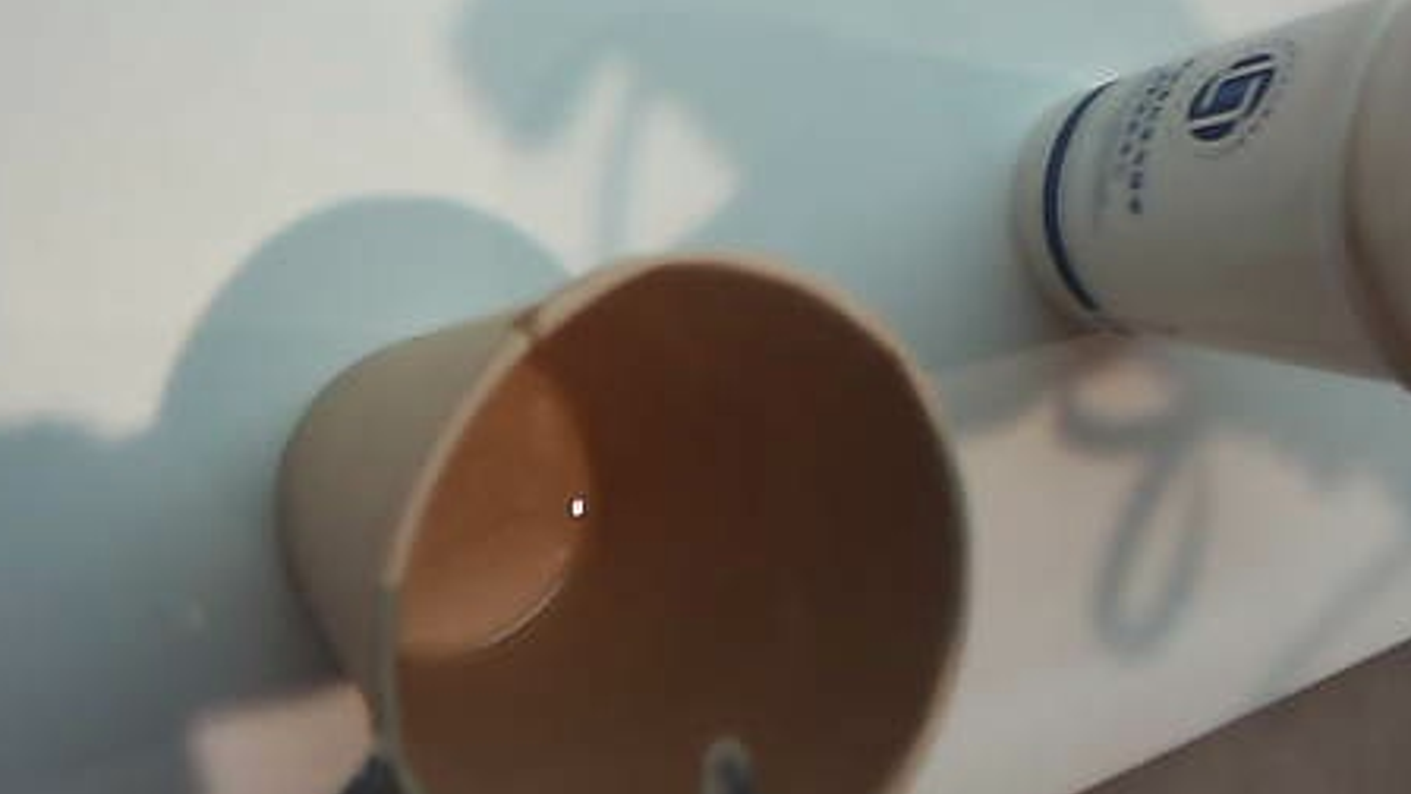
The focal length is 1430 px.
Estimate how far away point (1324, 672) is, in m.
0.34
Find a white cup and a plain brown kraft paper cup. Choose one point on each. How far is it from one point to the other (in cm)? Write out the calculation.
White cup: pixel (1409, 184), depth ≈ 21.5 cm
Plain brown kraft paper cup: pixel (618, 524), depth ≈ 24.1 cm
Offset across the image ≈ 13.2 cm
Depth offset = 24.1 − 21.5 = 2.6 cm
Straight-line distance = √(offset across the image² + depth offset²) = √(13.2² + 2.6²) = 13.5 cm
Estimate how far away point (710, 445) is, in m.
0.21
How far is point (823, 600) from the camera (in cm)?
19.4
